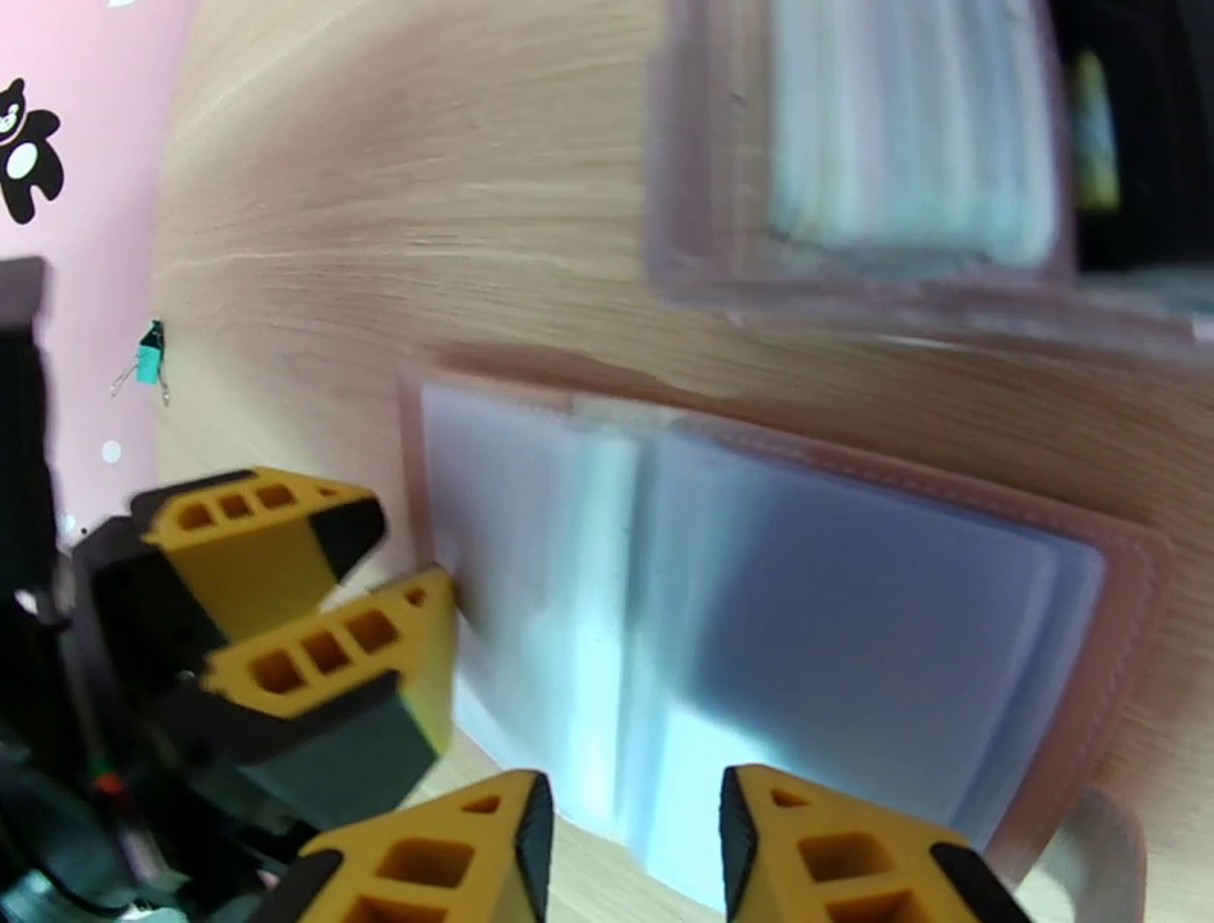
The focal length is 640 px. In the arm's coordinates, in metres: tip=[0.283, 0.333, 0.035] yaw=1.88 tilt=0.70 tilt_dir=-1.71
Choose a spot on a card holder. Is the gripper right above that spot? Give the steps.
Card holder: at (697, 591)
Going straight down, the gripper lands at: (722, 724)
Offset right in the image ≈ -0.005 m
Offset up in the image ≈ 0.026 m
Image right, in the arm's axes = (cos(yaw), sin(yaw)) = (cos(1.88), sin(1.88)) = (-0.304, 0.953)
Image up, in the arm's axes = (-sin(yaw), cos(yaw)) = (-0.953, -0.304)
Move = offset right * image right + offset up * image up = -0.005 * (-0.304, 0.953) + 0.026 * (-0.953, -0.304) = (-0.023, -0.013) m
Target = tip + move = (0.283, 0.333) + (-0.023, -0.013) = (0.260, 0.320) m
Length of the move = sqrt((-0.023)^2 + (-0.013)^2) = 0.026 m
Lined up (within 0.02 m)? 0.026 >= 0.02, so no
